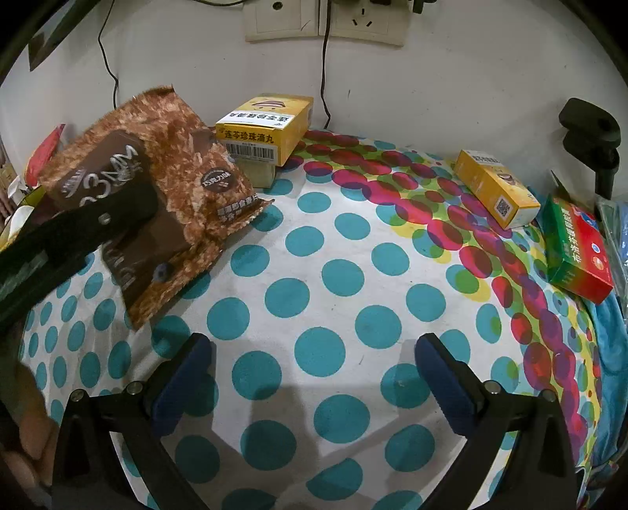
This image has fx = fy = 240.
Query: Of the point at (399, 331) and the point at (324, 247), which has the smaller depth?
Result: The point at (399, 331)
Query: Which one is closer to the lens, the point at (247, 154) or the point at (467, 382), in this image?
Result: The point at (467, 382)
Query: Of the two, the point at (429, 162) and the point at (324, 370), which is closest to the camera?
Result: The point at (324, 370)
